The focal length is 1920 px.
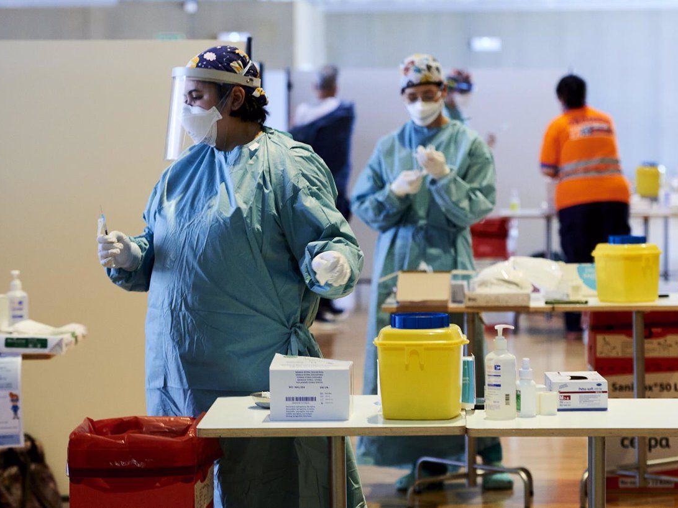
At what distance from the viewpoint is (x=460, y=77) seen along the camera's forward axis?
1226 cm

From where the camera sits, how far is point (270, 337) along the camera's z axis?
4.90 m

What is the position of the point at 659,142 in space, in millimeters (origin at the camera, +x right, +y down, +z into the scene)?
(4438, -1544, 26644)

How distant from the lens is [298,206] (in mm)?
4875

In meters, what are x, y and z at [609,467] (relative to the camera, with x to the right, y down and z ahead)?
(1.05, 0.83, 7.48)

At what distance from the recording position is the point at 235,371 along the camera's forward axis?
192 inches

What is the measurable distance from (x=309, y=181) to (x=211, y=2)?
1897cm

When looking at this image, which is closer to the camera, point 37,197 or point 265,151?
point 265,151

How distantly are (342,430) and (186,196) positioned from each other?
1.21 m

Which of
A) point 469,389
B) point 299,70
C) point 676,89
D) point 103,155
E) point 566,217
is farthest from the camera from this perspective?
point 676,89

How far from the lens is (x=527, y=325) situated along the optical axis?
622 inches

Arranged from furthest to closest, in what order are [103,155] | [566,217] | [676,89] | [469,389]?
[676,89]
[566,217]
[103,155]
[469,389]

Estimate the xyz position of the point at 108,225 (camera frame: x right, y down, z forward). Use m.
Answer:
(-0.86, -0.11, 7.20)

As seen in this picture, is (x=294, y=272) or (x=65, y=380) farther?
(x=65, y=380)

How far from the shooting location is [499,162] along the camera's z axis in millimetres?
19017

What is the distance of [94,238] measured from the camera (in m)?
7.25

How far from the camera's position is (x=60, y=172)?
723 cm

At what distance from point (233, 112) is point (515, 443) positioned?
427 centimetres

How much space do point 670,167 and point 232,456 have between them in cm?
2246

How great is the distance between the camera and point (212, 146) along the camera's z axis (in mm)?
5136

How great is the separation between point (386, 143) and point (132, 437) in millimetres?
3839

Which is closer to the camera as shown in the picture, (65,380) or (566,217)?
(65,380)

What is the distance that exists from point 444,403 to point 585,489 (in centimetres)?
313
